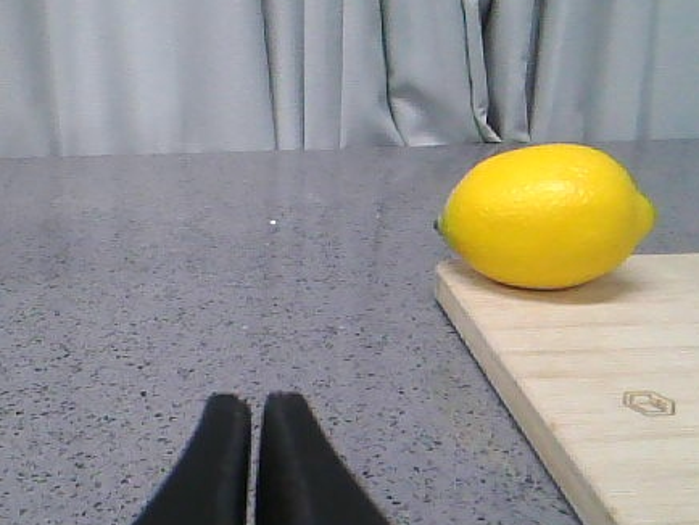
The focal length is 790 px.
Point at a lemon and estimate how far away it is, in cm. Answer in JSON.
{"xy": [546, 214], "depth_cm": 34.3}
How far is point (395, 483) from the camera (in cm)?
27.1
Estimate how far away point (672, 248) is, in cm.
48.0
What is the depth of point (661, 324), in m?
0.34
